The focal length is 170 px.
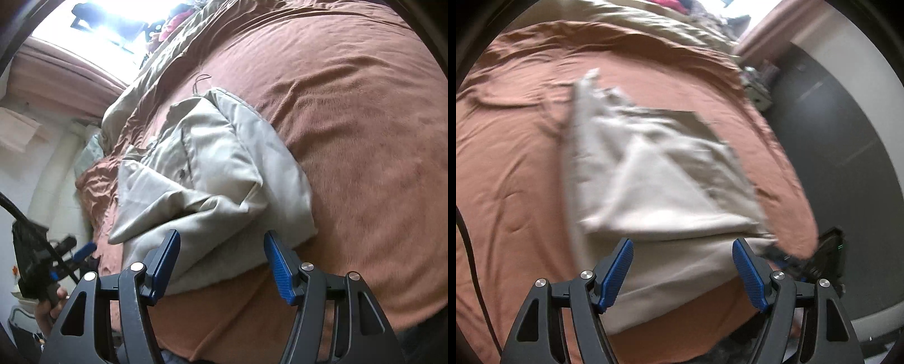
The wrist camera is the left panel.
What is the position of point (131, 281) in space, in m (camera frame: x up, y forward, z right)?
(-0.042, 0.064, -0.041)

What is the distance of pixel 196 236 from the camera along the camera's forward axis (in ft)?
0.411

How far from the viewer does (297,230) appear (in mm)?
118

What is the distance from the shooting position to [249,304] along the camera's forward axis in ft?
0.437

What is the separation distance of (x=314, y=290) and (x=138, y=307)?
71 mm

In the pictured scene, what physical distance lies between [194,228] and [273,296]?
0.293ft

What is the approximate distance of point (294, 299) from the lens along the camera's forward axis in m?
0.061

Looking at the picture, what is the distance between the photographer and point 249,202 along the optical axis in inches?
4.62

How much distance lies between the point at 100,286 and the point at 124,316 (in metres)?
0.029

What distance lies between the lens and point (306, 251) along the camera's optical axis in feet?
0.400

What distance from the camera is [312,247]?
0.120 metres

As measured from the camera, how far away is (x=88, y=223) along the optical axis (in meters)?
0.980

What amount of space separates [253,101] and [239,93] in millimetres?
53

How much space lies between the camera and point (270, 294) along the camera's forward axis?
0.126 metres

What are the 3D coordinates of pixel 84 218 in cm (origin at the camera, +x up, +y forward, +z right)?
(-22.6, 96.6, -99.0)

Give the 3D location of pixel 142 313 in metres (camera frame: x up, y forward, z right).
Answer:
(-0.048, 0.049, -0.030)

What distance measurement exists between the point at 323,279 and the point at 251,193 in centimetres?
7.3

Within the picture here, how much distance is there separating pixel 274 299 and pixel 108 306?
12.4 centimetres
